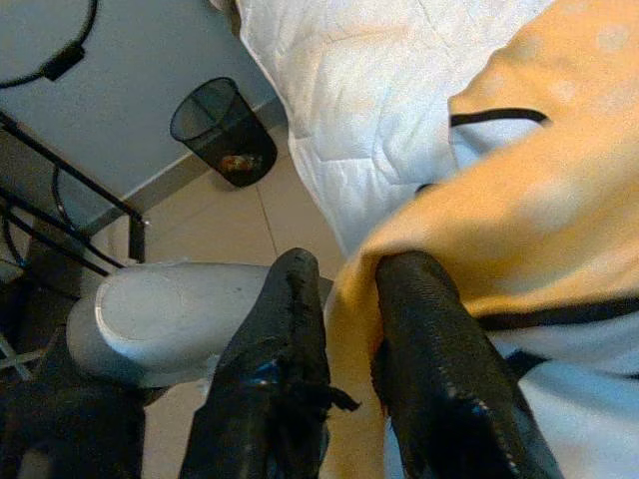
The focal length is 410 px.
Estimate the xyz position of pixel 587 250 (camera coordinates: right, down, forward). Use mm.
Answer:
(62, 3, 92)

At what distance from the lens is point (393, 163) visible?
0.926 ft

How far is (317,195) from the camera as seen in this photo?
1.248ft

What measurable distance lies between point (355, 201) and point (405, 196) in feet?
0.177

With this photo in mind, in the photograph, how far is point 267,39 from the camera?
1.832 ft

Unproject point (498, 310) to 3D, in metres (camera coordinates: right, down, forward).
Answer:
(0.043, 0.017, 0.095)

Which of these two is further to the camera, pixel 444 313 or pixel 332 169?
pixel 332 169

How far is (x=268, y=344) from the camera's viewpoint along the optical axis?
2.58 inches

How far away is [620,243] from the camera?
91 millimetres

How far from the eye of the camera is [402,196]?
0.881 feet

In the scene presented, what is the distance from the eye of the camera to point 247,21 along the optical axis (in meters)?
0.607

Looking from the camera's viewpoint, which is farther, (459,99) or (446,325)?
(459,99)

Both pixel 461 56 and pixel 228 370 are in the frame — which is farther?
pixel 461 56

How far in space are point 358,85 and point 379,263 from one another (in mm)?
280

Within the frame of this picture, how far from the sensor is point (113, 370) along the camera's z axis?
0.930 feet

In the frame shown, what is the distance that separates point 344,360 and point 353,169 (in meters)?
0.239

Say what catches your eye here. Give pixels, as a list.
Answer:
- bin (225,129)

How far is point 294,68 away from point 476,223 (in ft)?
1.389
